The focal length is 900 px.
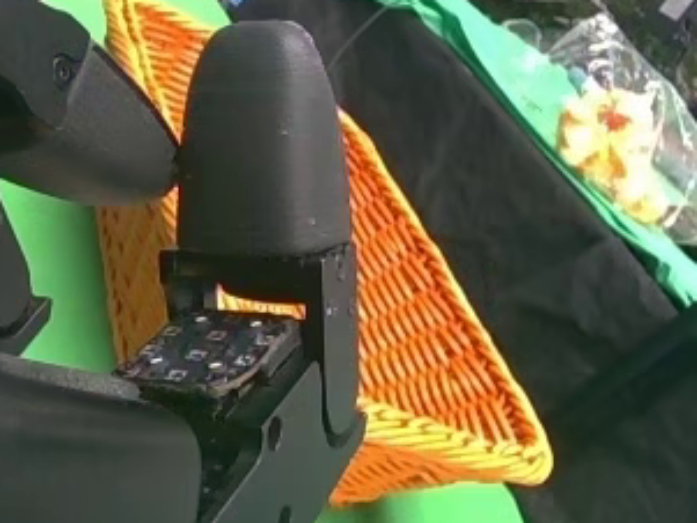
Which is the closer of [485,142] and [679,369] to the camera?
[679,369]

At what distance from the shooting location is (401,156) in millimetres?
1085

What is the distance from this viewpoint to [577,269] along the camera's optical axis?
926 millimetres

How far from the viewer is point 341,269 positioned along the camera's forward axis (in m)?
0.145

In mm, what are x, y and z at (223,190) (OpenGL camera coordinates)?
(-20, 11, -139)

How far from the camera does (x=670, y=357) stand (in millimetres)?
846

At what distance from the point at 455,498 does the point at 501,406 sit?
0.322 feet

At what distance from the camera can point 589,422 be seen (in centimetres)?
88.1

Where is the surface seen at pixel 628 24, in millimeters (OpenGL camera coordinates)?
(351, 303, -1195)

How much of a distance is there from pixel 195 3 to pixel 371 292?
1.548 ft

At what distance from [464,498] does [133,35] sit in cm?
30.4

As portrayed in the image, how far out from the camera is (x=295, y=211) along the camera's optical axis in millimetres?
138

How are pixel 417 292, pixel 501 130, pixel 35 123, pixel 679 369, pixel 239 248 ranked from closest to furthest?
pixel 35 123 < pixel 239 248 < pixel 417 292 < pixel 679 369 < pixel 501 130

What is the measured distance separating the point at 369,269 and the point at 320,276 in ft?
1.195

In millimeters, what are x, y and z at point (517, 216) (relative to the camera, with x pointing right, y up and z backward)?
(173, 48, -980)

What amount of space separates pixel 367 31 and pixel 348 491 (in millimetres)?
847

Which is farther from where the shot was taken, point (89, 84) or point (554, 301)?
point (554, 301)

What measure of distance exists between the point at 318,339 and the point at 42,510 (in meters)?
0.067

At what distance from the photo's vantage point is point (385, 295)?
489 millimetres

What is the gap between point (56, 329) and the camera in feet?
1.208

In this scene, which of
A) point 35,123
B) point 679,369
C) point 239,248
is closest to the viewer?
point 35,123

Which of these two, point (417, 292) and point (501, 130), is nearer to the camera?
point (417, 292)

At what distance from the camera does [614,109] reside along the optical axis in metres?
1.007
